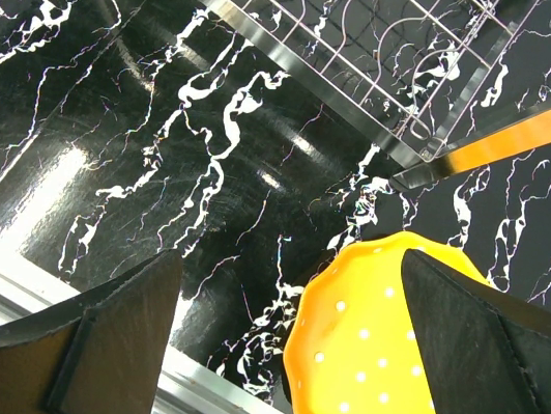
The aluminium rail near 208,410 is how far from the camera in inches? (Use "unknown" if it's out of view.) Roughly 12.8 inches from the viewpoint.
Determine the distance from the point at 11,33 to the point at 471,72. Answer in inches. Roughly 15.9 inches in a straight line.
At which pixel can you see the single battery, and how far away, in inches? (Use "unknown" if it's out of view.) unknown
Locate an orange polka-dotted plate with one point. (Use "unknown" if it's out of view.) 384,358
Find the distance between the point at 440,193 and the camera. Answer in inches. I'd say 14.5 inches.
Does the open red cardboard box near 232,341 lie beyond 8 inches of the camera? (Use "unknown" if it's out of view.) unknown
